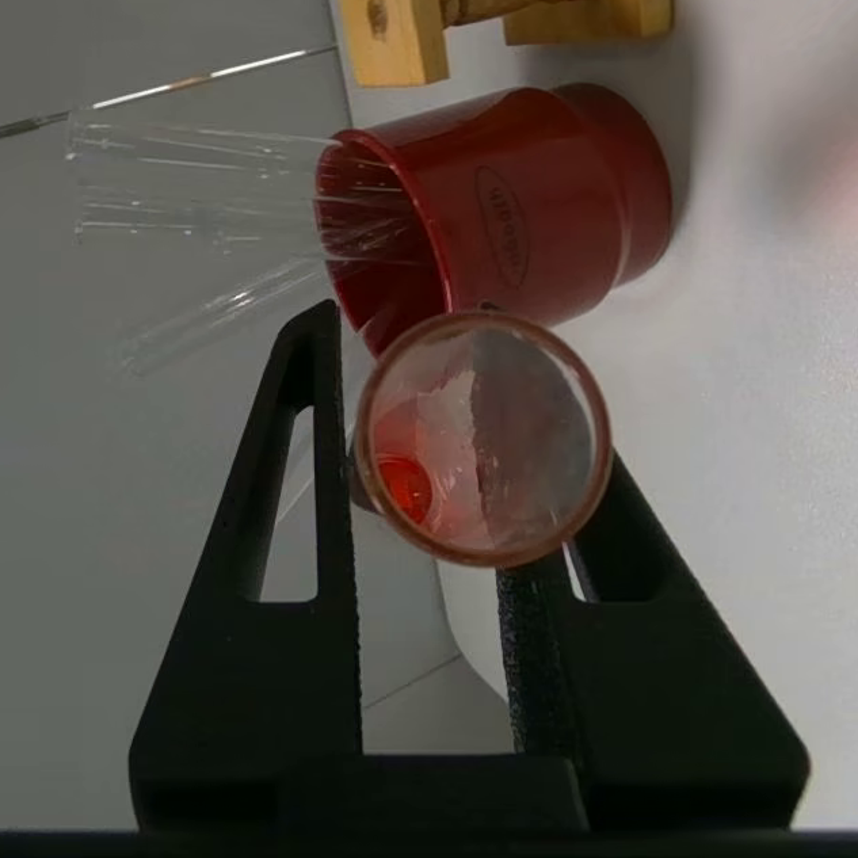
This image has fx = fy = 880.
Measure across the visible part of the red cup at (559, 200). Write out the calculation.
Physical size ≈ 9.0 cm
Edge pixels: (394, 241), (667, 174)
Size in pixels = sqrt((667 - 394)^2 + (241 - 174)^2) = 281 px
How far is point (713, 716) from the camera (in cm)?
7.1
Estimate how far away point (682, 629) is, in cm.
7.8
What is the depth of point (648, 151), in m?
0.270
